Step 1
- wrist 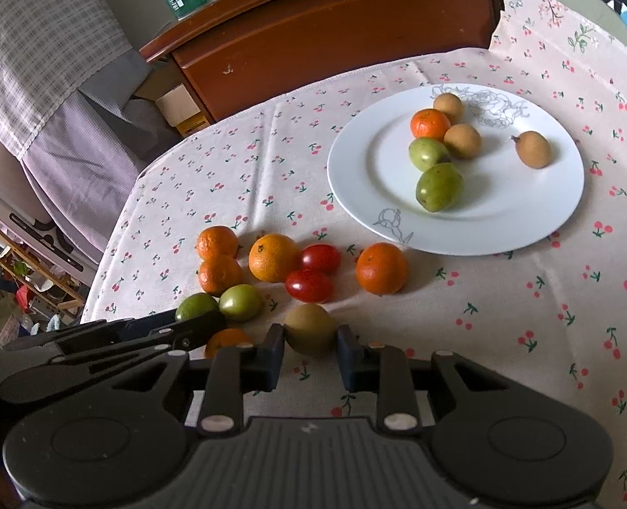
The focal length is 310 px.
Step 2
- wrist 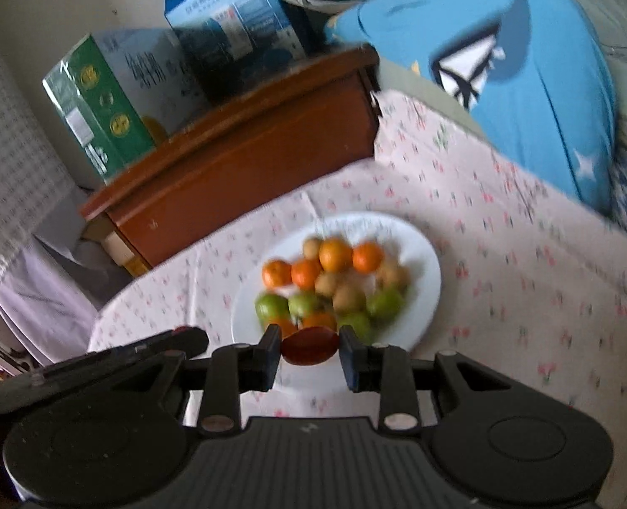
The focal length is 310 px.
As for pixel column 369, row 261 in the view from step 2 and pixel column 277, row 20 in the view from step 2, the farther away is pixel column 277, row 20 in the view from step 2.
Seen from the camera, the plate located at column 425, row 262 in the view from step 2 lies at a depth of 25.8 cm.
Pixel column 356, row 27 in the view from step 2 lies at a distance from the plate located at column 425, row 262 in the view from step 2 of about 32.0 cm.
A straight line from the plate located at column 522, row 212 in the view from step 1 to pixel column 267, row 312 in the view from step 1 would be 17.5 cm long.
